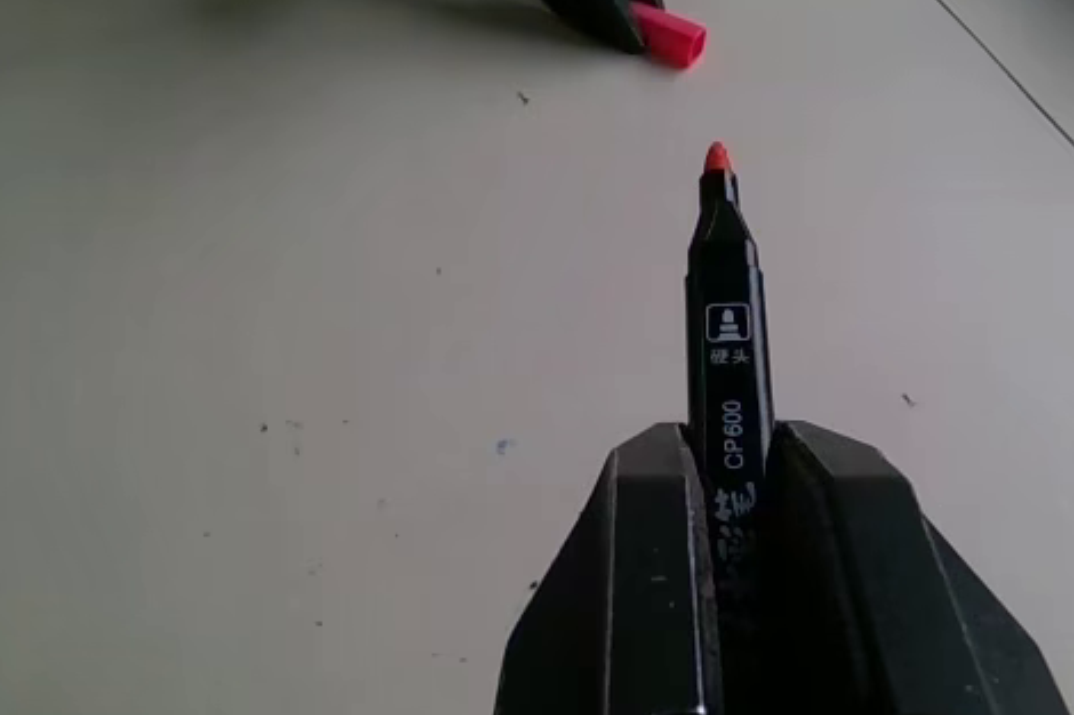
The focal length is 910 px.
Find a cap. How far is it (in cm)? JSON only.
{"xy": [666, 33], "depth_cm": 28.7}
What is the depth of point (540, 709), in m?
0.06
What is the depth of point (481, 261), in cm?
23.9
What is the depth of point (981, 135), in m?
0.28
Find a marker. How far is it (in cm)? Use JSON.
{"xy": [723, 355], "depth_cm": 9.8}
